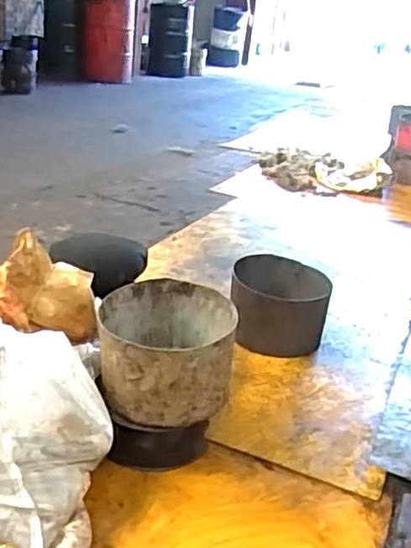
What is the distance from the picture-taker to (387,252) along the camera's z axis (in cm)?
252.0

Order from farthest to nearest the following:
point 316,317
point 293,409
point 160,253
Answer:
1. point 160,253
2. point 316,317
3. point 293,409

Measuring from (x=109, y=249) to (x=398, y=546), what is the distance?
102.0cm

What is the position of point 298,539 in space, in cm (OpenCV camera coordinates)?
(16.9, 48.3, 114.7)

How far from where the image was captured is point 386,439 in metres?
1.367

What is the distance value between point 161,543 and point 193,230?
5.317ft

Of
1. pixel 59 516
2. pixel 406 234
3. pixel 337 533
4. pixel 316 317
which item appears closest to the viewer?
pixel 59 516

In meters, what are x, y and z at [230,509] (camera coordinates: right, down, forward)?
(0.048, 0.453, 1.208)

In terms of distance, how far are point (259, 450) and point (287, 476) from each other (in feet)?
0.299

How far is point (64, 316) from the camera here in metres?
1.384

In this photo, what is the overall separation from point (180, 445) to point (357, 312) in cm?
87.0

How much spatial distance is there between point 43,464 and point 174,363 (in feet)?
0.960

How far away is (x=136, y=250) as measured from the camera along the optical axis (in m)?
1.733

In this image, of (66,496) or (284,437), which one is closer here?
(66,496)

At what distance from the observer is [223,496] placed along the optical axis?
123.6cm

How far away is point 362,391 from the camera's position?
1596 millimetres

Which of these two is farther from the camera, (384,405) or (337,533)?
(384,405)

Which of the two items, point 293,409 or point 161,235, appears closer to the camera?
point 293,409

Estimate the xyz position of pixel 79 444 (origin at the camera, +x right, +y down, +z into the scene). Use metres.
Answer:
(-0.231, 0.313, 1.143)

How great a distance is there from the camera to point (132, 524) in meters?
1.158

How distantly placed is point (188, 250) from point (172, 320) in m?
0.992

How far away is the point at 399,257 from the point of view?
2.476 meters

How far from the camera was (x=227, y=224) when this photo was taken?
2717 mm
